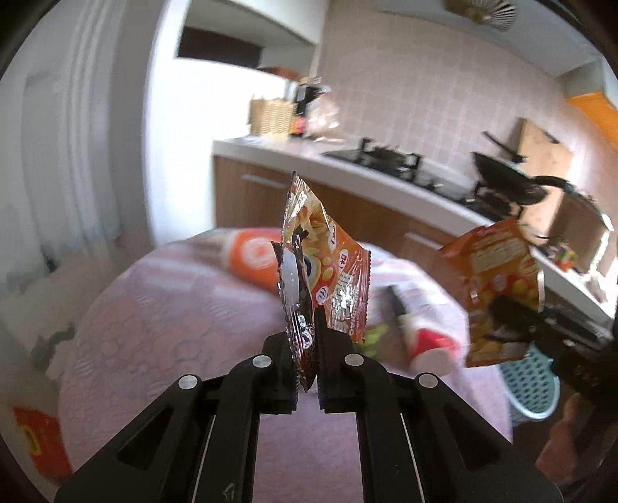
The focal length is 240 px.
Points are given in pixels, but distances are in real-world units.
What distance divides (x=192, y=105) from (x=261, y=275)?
56.4 centimetres

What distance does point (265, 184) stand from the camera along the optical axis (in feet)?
2.113

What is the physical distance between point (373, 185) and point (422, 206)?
0.390ft

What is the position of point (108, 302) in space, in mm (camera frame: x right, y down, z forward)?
(-255, 59, 216)

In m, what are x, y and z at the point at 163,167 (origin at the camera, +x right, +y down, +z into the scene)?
(-0.402, -0.240, 0.528)

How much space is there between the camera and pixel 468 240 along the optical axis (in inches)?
5.88

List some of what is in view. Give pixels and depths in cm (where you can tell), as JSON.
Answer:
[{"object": "pink-clothed table", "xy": [162, 329], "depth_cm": 21.9}, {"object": "red packet", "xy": [41, 441]}, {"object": "red-and-white cup", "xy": [433, 348], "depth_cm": 22.8}]

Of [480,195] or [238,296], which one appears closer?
[238,296]

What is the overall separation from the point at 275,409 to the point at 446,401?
5.6 centimetres

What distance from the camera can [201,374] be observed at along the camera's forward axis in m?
0.195

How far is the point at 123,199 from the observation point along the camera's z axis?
62.8 centimetres

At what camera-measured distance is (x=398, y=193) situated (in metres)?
0.485

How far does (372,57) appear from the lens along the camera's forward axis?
2.538 feet

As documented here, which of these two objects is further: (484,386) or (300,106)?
(300,106)

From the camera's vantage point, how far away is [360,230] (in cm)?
58.0

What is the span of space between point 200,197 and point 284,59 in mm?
885

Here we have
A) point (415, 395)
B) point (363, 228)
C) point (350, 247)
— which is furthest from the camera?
point (363, 228)

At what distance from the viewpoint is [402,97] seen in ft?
2.675
